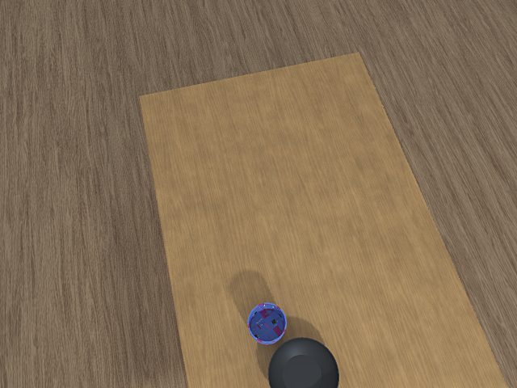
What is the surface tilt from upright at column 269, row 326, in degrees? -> 90
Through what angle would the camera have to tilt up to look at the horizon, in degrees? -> 65
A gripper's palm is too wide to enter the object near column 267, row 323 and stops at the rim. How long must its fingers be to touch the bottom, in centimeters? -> 5.2
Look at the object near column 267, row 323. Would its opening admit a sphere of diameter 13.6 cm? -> no
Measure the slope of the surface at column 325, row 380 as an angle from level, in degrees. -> 37
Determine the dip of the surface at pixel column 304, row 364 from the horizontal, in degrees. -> 0
